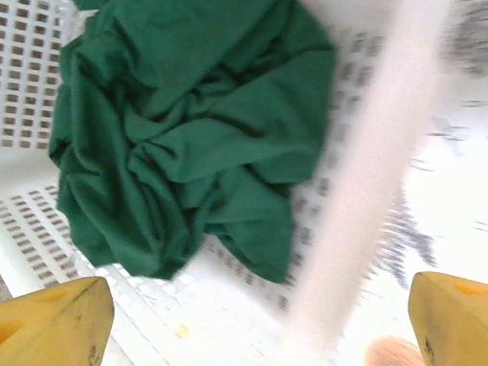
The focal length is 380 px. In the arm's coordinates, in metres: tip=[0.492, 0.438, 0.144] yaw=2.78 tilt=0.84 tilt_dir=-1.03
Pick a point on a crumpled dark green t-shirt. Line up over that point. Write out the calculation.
Crumpled dark green t-shirt: pixel (187, 102)
Spot straight below the gripper: (419, 227)
Error right in the picture ≈ -0.120 m
Error up in the picture ≈ 0.071 m
Picture right, in the arm's axes = (cos(yaw), sin(yaw)) = (cos(2.78), sin(2.78)) = (-0.935, 0.354)
Picture up, in the arm's axes = (-sin(yaw), cos(yaw)) = (-0.354, -0.935)
Move = error right × picture right + error up × picture up = -0.120 × (-0.935, 0.354) + 0.071 × (-0.354, -0.935) = (0.087, -0.109) m
Goal = tip + move = (0.492, 0.438) + (0.087, -0.109) = (0.579, 0.329) m
Distance to move = √(0.087² + (-0.109)²) = 0.139 m
Lined up already (within 0.02 m)? 0.139 ≥ 0.02, so no
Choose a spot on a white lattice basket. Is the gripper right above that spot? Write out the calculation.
White lattice basket: pixel (14, 63)
Spot straight below the gripper: (419, 227)
Error right in the picture ≈ -0.298 m
Error up in the picture ≈ 0.121 m
Picture right, in the arm's axes = (cos(yaw), sin(yaw)) = (cos(2.78), sin(2.78)) = (-0.935, 0.354)
Picture up, in the arm's axes = (-sin(yaw), cos(yaw)) = (-0.354, -0.935)
Move = error right × picture right + error up × picture up = -0.298 × (-0.935, 0.354) + 0.121 × (-0.354, -0.935) = (0.236, -0.219) m
Goal = tip + move = (0.492, 0.438) + (0.236, -0.219) = (0.728, 0.219) m
Distance to move = √(0.236² + (-0.219)²) = 0.322 m
Lined up (within 0.02 m)? 0.322 ≥ 0.02, so no
